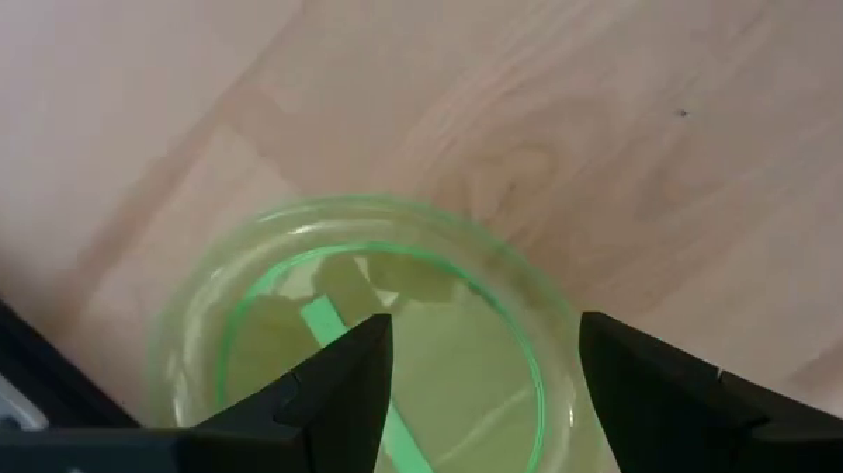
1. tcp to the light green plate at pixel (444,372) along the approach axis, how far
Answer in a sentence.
The axial distance from the jaws to the light green plate at pixel (444,372) is 4.0 cm.
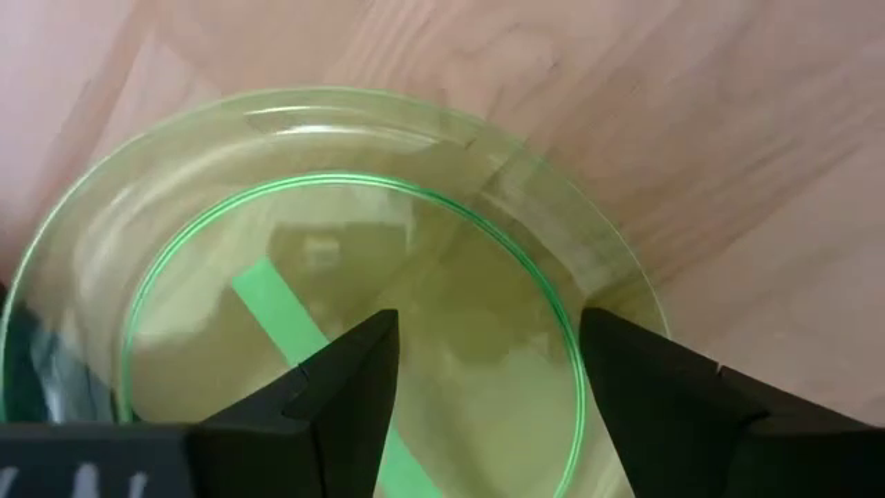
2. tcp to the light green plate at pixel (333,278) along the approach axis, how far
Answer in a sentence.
The axial distance from the jaws to the light green plate at pixel (333,278) is 1.9 cm.
